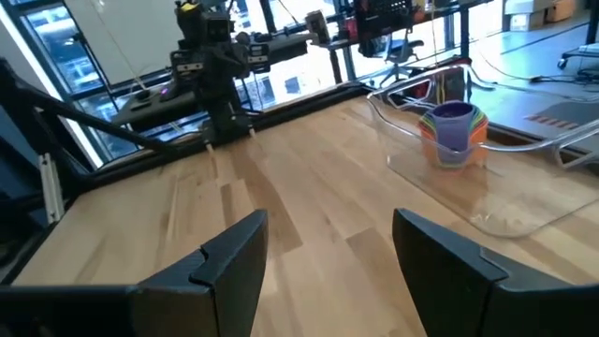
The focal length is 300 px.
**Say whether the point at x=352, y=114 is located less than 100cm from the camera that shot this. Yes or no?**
yes

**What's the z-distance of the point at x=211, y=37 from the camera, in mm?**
~549mm

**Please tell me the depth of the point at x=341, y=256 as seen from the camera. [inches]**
~13.1in

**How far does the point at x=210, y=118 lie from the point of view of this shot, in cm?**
~73.1cm

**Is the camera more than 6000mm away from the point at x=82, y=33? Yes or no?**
no

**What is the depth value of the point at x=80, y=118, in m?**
~0.637m

